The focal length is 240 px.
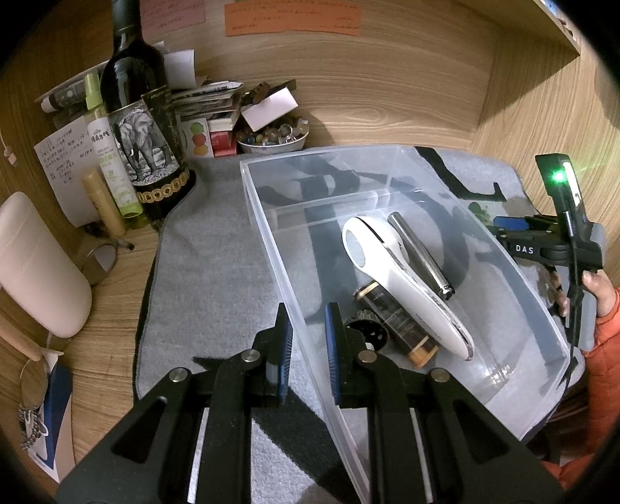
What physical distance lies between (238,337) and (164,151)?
7.24 inches

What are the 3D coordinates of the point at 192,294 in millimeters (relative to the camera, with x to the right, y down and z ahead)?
(-102, 38, 187)

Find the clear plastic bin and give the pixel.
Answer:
(271,248)

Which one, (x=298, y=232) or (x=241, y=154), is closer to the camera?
(x=298, y=232)

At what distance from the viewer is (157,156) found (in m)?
0.181

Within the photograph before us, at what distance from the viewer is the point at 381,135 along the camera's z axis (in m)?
0.408

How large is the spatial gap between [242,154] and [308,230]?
0.143m

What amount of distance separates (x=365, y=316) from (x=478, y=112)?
543 millimetres

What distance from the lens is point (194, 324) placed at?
0.170 meters

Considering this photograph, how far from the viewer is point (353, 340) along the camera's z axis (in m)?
0.091

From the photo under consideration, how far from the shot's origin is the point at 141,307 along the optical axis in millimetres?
183

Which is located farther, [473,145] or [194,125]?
[473,145]

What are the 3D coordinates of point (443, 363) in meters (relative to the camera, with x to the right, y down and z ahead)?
(0.105, 0.089, 0.150)

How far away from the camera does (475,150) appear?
1.399 ft

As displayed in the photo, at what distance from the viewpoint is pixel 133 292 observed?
195mm

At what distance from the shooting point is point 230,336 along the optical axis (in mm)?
166

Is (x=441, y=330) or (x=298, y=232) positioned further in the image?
(x=298, y=232)

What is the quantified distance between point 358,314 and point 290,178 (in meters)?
0.130
